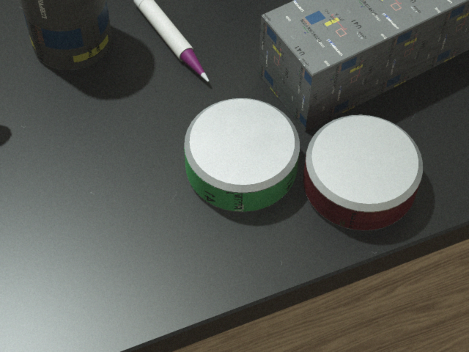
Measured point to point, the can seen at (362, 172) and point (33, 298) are 24.8 centimeters apart.
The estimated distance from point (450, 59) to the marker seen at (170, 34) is 23.3 centimeters.
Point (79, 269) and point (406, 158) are 24.8 centimeters apart.
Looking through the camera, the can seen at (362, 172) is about 64.4 centimeters away.
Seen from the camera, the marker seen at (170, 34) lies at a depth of 74.3 centimeters.
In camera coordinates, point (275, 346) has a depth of 149.0 centimeters.
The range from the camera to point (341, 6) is 68.5 centimeters.
